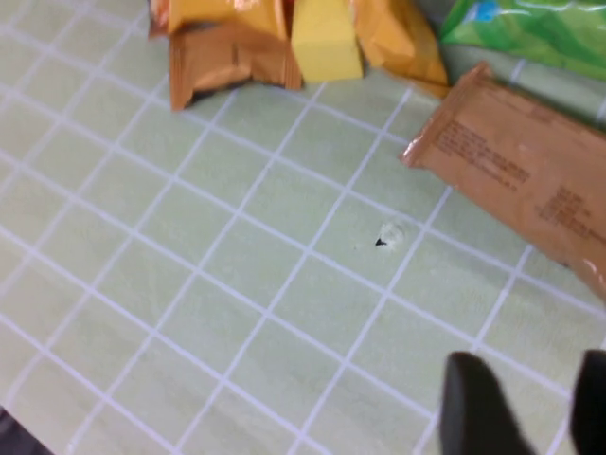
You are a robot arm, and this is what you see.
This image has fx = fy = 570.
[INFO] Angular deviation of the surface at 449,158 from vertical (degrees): 56 degrees
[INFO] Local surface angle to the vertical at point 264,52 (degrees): 63 degrees
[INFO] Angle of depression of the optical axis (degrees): 65 degrees
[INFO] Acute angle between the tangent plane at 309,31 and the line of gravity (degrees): 79 degrees
